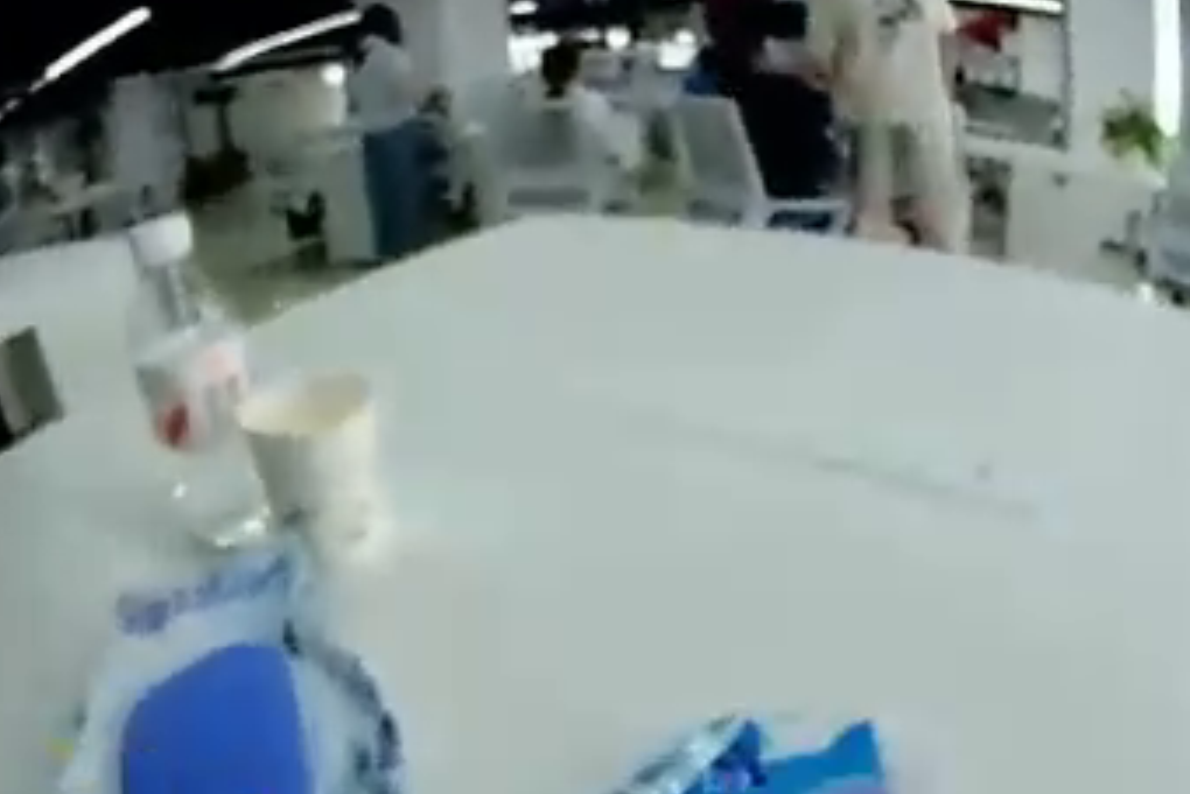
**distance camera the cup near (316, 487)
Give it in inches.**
12.9 in

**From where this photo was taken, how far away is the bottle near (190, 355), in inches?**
13.1 in

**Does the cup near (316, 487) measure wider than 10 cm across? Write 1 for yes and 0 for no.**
0

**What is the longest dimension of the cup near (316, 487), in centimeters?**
9.1 cm

